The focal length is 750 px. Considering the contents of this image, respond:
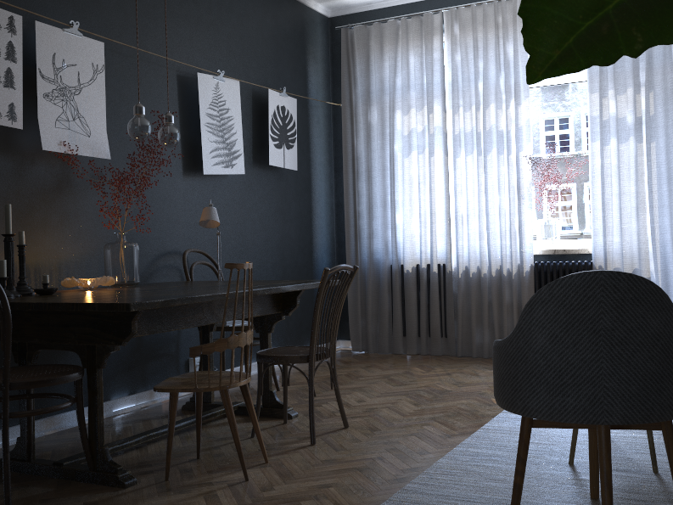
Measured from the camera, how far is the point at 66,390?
158 inches

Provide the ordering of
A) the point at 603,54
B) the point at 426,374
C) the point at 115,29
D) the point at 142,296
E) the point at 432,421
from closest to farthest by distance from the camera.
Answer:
the point at 603,54, the point at 142,296, the point at 432,421, the point at 115,29, the point at 426,374

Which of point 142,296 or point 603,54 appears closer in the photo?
point 603,54

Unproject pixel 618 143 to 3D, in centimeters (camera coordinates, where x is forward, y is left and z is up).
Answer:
(534, -203, 79)

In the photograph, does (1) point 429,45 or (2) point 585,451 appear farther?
(1) point 429,45

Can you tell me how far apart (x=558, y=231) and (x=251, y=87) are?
2583 mm

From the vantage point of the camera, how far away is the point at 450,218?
596 centimetres

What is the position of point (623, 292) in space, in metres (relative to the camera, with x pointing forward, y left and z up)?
(2.13, -0.82, -0.11)

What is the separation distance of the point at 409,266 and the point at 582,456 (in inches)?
125

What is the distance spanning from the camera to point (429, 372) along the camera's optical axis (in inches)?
209

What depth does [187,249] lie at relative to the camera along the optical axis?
4745mm

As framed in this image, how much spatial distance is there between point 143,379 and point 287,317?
5.36ft

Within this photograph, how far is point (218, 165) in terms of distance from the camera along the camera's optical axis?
5054mm

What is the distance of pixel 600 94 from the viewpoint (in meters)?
5.39

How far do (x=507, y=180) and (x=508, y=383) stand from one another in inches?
141

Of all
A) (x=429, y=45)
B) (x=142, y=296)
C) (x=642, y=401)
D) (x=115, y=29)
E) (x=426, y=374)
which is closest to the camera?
(x=642, y=401)

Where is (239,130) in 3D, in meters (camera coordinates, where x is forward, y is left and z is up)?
(5.28, 0.68, 0.85)

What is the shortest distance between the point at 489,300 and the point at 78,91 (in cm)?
339

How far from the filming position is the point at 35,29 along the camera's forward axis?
3878 mm

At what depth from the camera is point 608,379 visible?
218 cm

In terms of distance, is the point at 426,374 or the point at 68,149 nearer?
the point at 68,149

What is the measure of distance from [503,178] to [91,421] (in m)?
3.74

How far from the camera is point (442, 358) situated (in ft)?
19.4
